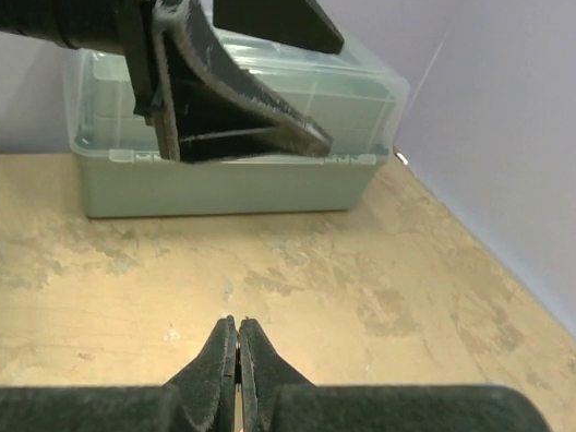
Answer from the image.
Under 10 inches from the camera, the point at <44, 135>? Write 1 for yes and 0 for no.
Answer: 0
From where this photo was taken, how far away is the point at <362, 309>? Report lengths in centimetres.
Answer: 58.9 centimetres.
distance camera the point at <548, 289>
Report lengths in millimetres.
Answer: Maybe 719 millimetres.
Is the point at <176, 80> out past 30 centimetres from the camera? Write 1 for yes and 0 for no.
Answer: 0
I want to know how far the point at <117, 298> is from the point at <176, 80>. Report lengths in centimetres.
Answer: Approximately 35.2 centimetres.
